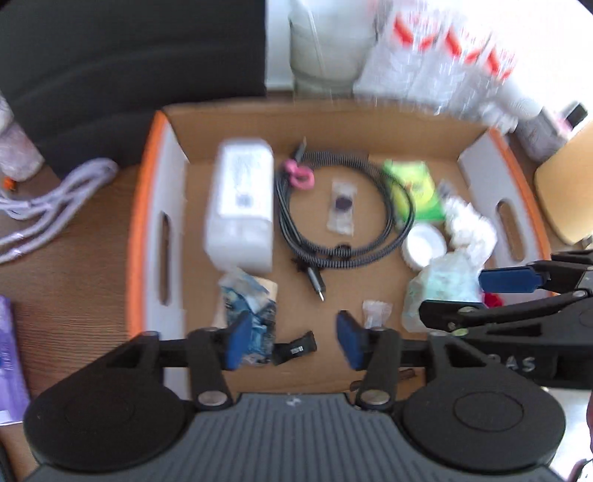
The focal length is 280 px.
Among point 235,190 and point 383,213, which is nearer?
point 235,190

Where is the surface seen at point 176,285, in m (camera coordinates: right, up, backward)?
(-0.093, -0.034, -0.199)

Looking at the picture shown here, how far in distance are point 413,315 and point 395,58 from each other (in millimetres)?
246

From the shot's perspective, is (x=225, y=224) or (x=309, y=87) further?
(x=309, y=87)

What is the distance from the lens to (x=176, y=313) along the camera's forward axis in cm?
18.9

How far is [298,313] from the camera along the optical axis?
213mm

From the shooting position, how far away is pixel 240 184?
0.578 feet

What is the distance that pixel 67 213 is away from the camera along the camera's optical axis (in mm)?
205

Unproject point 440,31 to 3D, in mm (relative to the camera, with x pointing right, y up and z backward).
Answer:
(145, 213, -191)

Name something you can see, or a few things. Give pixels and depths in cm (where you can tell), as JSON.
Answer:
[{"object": "coiled braided cable", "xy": [390, 213]}, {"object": "white tub", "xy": [240, 207], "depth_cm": 16.9}, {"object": "cardboard box", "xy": [333, 122], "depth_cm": 23.0}, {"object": "purple packet", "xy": [10, 364]}, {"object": "blue wrapper", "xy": [256, 317]}]

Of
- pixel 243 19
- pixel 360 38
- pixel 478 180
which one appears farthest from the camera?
pixel 478 180

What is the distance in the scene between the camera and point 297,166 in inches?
9.63

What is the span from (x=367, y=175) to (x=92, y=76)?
0.891ft

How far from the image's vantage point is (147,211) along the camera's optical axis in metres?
0.159

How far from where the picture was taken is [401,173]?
25.0cm

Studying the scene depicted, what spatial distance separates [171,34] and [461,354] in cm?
23.7

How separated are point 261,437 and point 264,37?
0.209 metres

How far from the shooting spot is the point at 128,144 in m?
0.227
